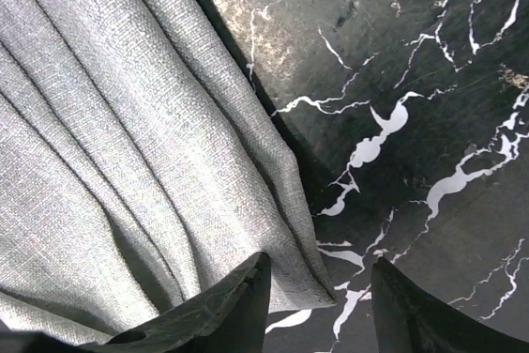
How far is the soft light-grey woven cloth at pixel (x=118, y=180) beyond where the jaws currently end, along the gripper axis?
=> 32 millimeters
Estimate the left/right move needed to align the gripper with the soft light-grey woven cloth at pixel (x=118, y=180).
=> 81 millimeters left
